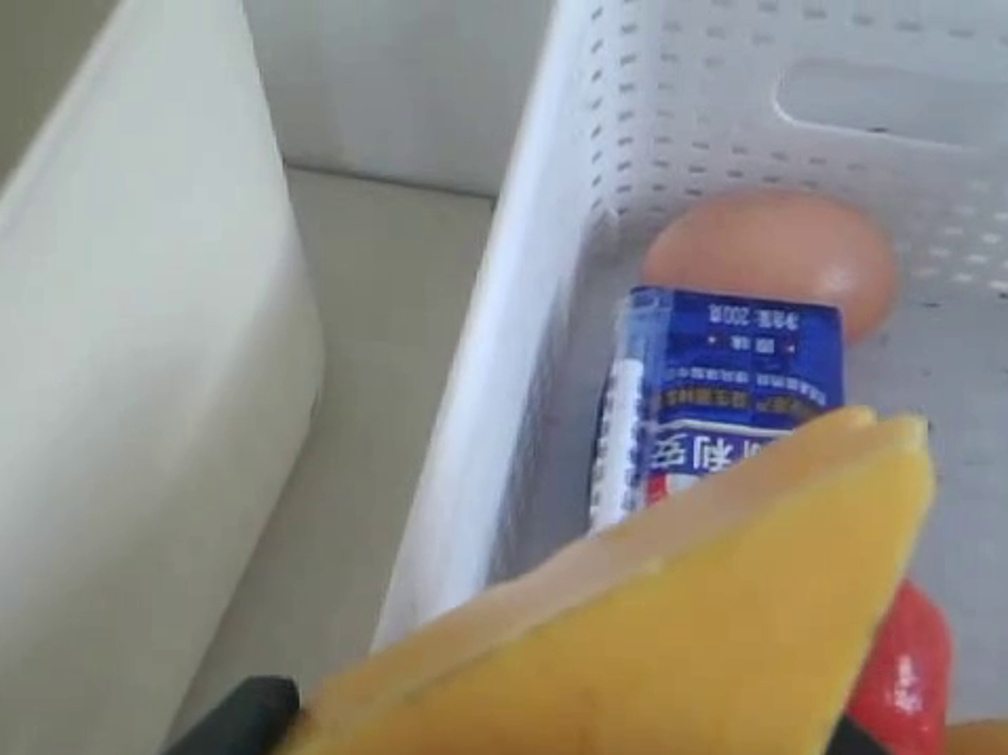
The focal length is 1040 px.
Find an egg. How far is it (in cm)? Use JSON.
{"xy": [764, 243], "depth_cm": 22.7}
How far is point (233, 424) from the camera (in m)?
0.198
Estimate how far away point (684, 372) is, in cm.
19.8
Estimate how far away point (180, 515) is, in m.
0.186
